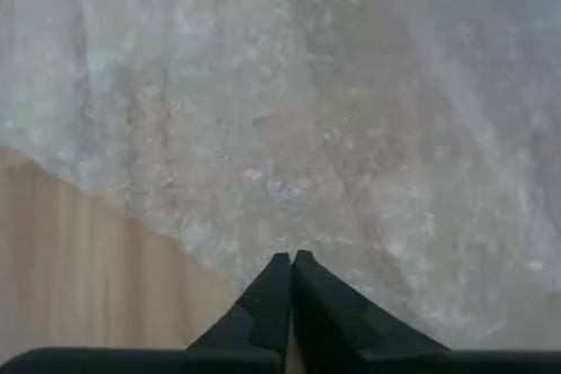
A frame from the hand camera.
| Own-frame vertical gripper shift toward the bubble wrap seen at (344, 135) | up |
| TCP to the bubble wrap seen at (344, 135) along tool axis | 2.3 centimeters |
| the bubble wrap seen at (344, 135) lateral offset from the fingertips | right 1.9 centimeters |
